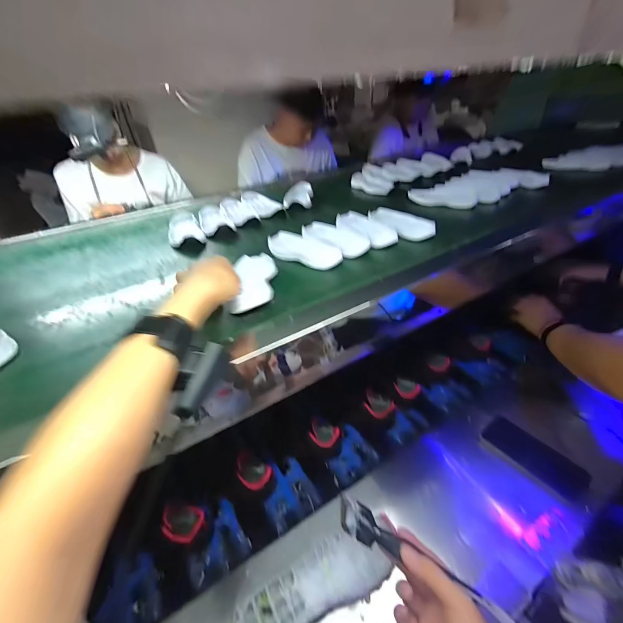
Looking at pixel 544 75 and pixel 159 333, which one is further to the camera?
pixel 544 75

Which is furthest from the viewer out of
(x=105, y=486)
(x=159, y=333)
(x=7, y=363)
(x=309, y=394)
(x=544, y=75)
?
(x=544, y=75)

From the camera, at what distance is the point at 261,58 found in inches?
52.77

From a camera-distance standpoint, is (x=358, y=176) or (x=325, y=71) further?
(x=325, y=71)

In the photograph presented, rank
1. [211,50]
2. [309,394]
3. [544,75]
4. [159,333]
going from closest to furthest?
[159,333] < [309,394] < [211,50] < [544,75]

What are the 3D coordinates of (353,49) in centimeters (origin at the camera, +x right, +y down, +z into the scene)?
(17.5, -108.4, 130.3)

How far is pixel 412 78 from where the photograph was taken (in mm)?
1553

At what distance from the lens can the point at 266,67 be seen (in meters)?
1.361

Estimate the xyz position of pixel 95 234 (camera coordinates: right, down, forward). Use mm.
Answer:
(-495, -176, 723)

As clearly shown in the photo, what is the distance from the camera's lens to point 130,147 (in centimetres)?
120.9

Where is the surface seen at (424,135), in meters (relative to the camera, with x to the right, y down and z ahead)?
(0.724, -1.124, 2.010)

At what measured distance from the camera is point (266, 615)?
1.344ft

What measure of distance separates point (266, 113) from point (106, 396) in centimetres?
165.3

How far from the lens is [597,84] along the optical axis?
4.947 feet

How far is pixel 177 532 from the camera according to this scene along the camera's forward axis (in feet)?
1.618

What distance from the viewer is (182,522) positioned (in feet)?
1.619

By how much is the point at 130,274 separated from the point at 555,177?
100.5 cm

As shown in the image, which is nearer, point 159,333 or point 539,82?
point 159,333

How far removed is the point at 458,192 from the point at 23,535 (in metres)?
0.873

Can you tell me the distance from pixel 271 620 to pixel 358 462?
0.280m

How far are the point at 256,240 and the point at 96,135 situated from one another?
2.233ft

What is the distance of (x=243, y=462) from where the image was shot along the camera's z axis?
56.3 centimetres

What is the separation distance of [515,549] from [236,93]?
1.744m
